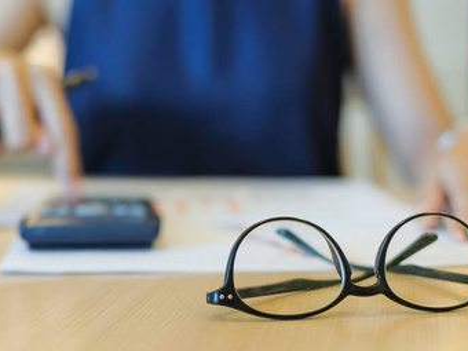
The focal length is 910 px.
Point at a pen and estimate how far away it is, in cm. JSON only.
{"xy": [68, 87], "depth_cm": 79.6}
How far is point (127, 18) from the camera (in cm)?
96.4
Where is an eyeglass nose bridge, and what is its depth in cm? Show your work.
Location: (366, 289)
Edge pixels: (350, 291), (384, 288)
Apparent size = √((384 - 350)² + (291 - 288)²) = 34 px
Physical size ≈ 1.6 cm
Depth = focal length · physical size / apparent size = 910 · 1.6 / 34 = 42.8 cm
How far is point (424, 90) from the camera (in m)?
0.85
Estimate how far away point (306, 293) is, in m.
0.44
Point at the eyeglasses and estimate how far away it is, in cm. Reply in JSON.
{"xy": [328, 275], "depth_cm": 46.2}
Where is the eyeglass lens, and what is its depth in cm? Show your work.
Location: (286, 269)
Edge pixels: (236, 259), (342, 280)
Apparent size = √((342 - 236)² + (280 - 259)²) = 108 px
Physical size ≈ 5.7 cm
Depth = focal length · physical size / apparent size = 910 · 5.7 / 108 = 48.0 cm
